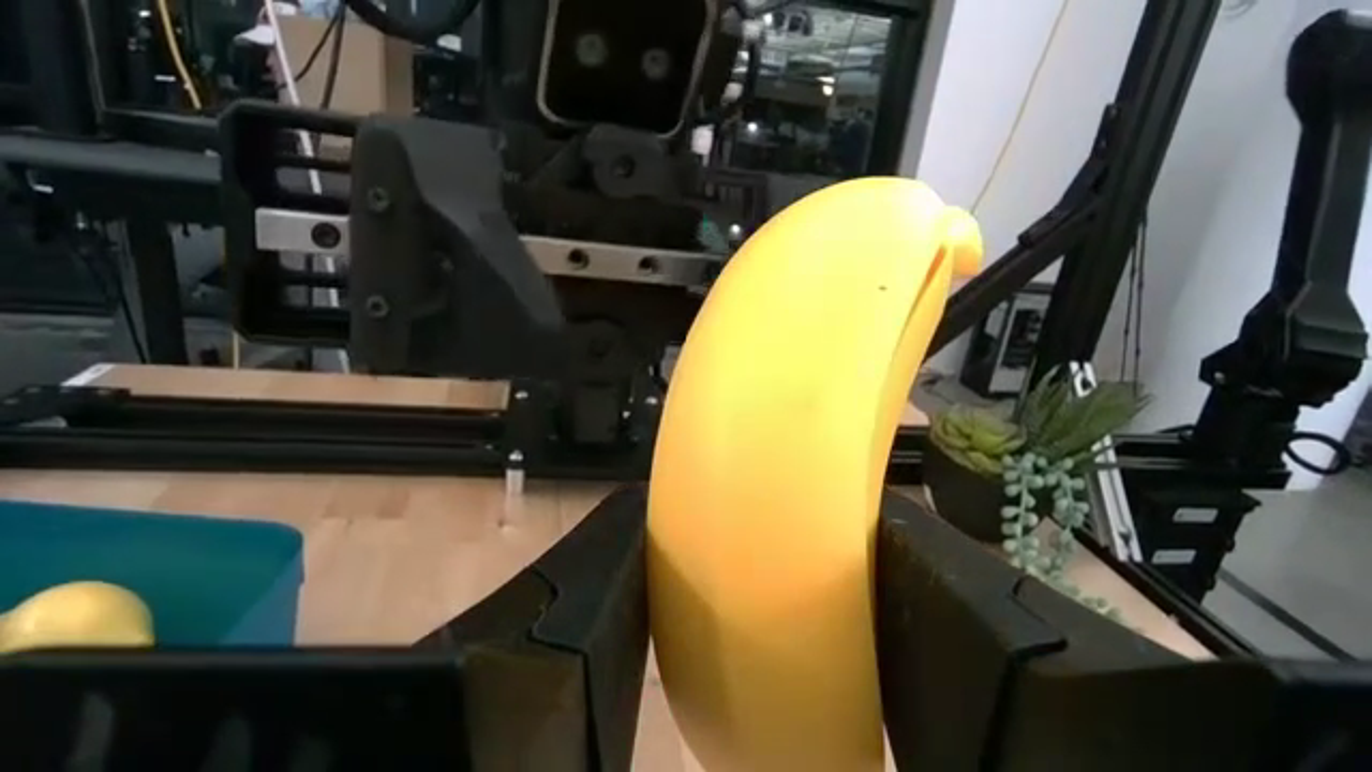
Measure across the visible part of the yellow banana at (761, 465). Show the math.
True span ≈ 2.9 cm
Endpoints: (656, 445), (879, 489)
Apparent span = √((879 − 656)² + (489 − 445)²) = 227 px
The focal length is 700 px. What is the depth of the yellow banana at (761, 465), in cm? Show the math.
Distance = focal length × true span / apparent span = 700 × 2.9 / 227 = 8.9 cm
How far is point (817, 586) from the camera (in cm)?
8.3
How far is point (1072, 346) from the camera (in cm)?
52.7
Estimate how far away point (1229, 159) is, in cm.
256.8
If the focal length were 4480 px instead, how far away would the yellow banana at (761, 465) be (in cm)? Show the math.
Distance = focal length × true span / apparent span = 4480 × 2.9 / 227 = 57.2 cm
